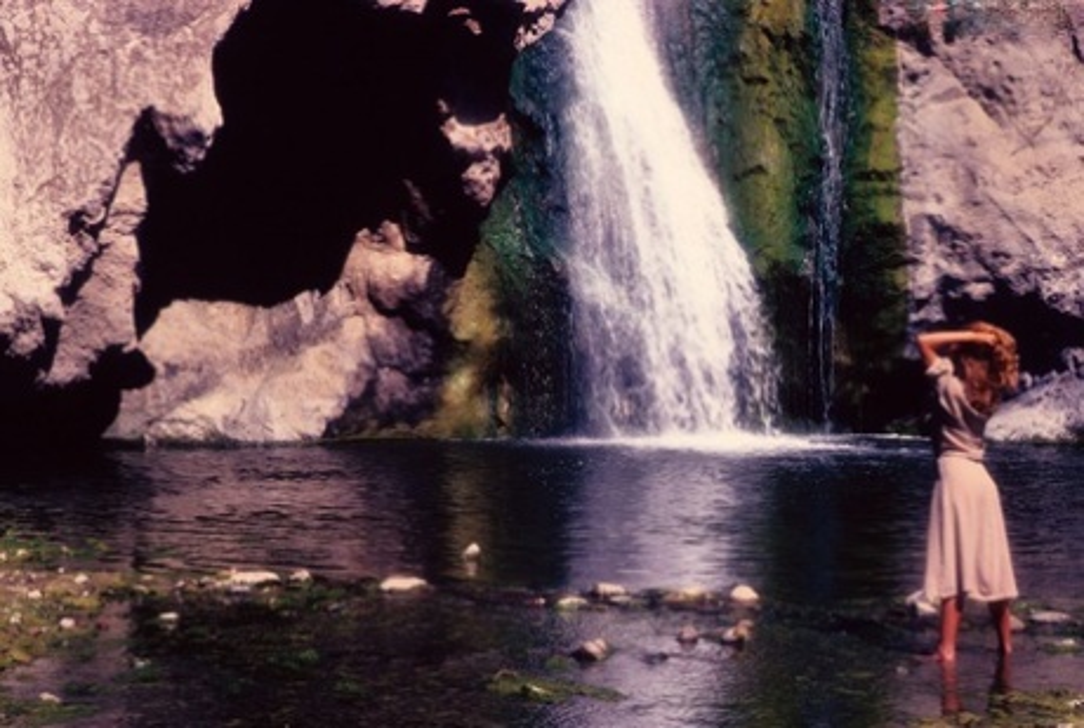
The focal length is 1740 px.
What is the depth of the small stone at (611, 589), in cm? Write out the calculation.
Opposite edges: (590, 592), (629, 592)
Actual size ≈ 29.3 cm
Size in pixels = 629 − 590 = 39 px
Depth = focal length × actual size / size in pixels = 1740 × 29.3 / 39 = 1307.2 cm
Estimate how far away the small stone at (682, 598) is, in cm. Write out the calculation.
Opposite edges: (662, 597), (708, 597)
Actual size ≈ 34.5 cm
Size in pixels = 708 − 662 = 46 px
Depth = focal length × actual size / size in pixels = 1740 × 34.5 / 46 = 1305.0 cm
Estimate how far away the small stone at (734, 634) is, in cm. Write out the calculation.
Opposite edges: (720, 642), (752, 623)
Actual size ≈ 24.1 cm
Size in pixels = √((752 − 720)² + (642 − 623)²) = 37 px
Depth = focal length × actual size / size in pixels = 1740 × 24.1 / 37 = 1133.4 cm
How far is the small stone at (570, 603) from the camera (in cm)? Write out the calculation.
Opposite edges: (555, 602), (588, 602)
Actual size ≈ 24.4 cm
Size in pixels = 588 − 555 = 33 px
Depth = focal length × actual size / size in pixels = 1740 × 24.4 / 33 = 1286.5 cm
